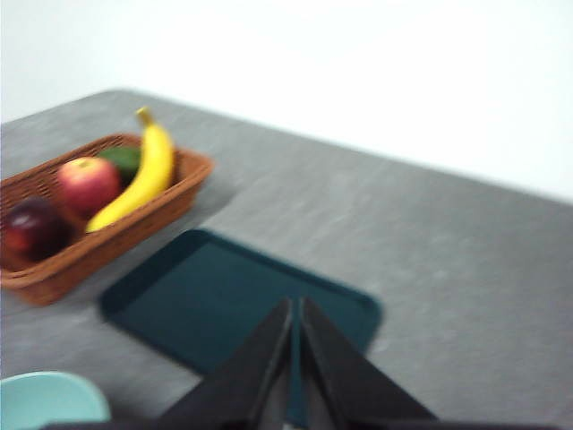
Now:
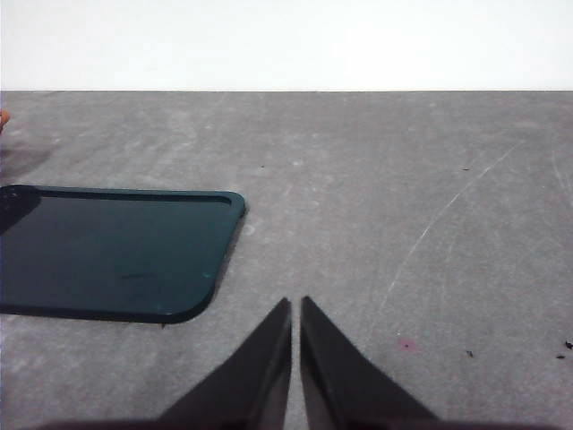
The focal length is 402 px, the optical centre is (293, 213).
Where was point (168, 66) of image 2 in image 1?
[341, 123]
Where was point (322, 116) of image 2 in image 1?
[478, 216]
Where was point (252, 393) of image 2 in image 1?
on the gripper
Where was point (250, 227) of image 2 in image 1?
[382, 342]
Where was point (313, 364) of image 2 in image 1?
on the gripper
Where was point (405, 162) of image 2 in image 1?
[556, 310]
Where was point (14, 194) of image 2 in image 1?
[202, 238]
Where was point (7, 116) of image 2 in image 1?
[210, 168]
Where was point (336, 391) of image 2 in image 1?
on the gripper
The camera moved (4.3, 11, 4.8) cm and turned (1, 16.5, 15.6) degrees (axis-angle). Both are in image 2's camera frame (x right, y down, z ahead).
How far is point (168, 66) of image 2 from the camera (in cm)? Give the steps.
Match in image 1: (341, 123)
Lens distortion: small
Corrected for the turn = (341, 123) rotated by (-1, -16.5, -15.6) degrees = (200, 135)
Parallax in y = 135 - 66 = 69 px
Pixels from centre = 135 - 213 = -78 px
Depth = (focal length · move down - pixels from centre · move ahead) / parallax = (402 · 11 - (-78) · 4.8) / 69 = (4422 - (-374.4)) / 69 = 4796.4 / 69 = 69.5 cm
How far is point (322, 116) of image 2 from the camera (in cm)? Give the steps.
Match in image 1: (478, 216)
Lens distortion: small
Corrected for the turn = (478, 216) rotated by (-1, -16.5, -15.6) degrees = (348, 192)
Parallax in y = 192 - 116 = 76 px
Pixels from centre = 192 - 213 = -21 px
Depth = (focal length · move down - pixels from centre · move ahead) / parallax = (402 · 11 - (-21) · 4.8) / 76 = (4422 - (-100.8)) / 76 = 4522.8 / 76 = 59.5 cm
